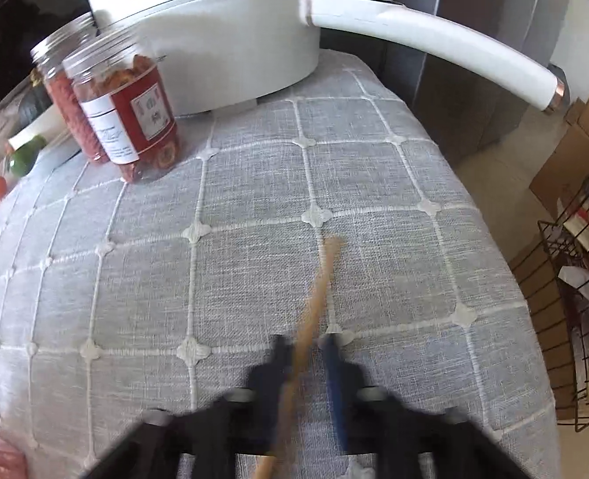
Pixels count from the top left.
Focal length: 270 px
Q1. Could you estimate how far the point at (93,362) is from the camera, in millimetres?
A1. 114 millimetres.

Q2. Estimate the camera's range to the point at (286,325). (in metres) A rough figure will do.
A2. 0.12 metres.

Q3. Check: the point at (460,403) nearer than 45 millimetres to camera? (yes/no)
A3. No.

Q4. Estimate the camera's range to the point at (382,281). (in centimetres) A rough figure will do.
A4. 13 centimetres.

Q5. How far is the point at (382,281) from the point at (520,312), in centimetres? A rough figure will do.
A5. 10 centimetres.

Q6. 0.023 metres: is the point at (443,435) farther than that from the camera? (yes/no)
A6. Yes.

